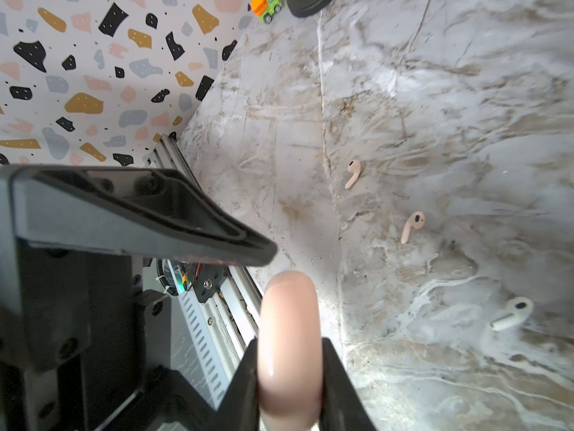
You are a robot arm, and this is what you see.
[INFO] pixel (51,119) range from camera: 475 millimetres
[INFO] depth at pixel (433,115): 252 millimetres
[INFO] pixel (217,88) distance to camera: 509 millimetres
[INFO] depth at pixel (40,300): 89 millimetres
[INFO] lens-to-pixel (324,260) distance: 287 millimetres
[INFO] pixel (22,406) camera depth: 101 millimetres
[INFO] measured depth of pixel (276,229): 338 millimetres
